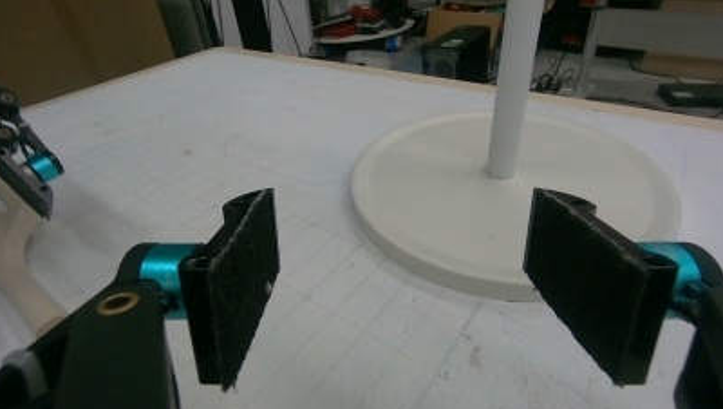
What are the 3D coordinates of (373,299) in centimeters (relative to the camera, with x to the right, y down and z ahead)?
(0.6, 5.0, 20.6)

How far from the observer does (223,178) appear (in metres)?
0.319

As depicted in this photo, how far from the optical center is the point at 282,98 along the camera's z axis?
455mm

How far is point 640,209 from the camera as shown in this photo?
22.7 centimetres

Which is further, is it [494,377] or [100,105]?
[100,105]

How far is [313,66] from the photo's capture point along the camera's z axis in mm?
549

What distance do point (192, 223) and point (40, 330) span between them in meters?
0.100

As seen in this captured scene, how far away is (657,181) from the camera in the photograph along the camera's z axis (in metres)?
0.247

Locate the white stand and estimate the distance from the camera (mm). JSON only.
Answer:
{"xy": [521, 201], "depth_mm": 243}

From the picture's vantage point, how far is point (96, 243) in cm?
26.5

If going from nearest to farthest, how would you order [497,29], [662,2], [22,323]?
[22,323] → [662,2] → [497,29]

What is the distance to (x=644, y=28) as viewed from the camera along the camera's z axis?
1.518 m

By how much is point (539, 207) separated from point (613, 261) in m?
0.027

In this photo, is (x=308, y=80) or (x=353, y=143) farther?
(x=308, y=80)

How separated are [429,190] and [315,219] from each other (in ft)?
0.257

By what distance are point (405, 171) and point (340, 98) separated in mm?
191

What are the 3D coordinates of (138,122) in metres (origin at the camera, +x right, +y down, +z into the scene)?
(-0.249, -0.092, 0.434)

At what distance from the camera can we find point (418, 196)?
25.6 cm
